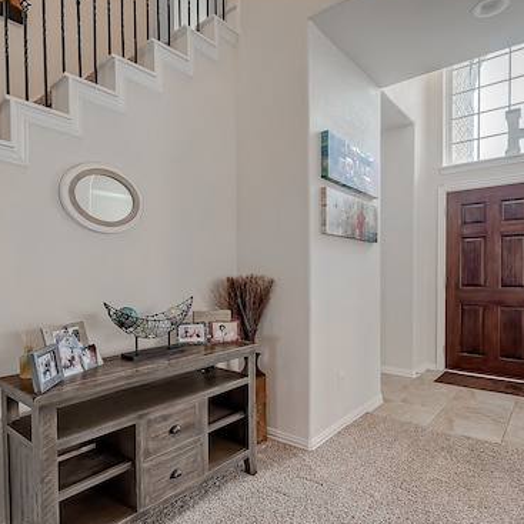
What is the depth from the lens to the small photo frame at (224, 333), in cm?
218.2
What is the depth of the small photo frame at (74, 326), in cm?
162.9
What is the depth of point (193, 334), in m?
2.068
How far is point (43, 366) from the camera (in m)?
1.367
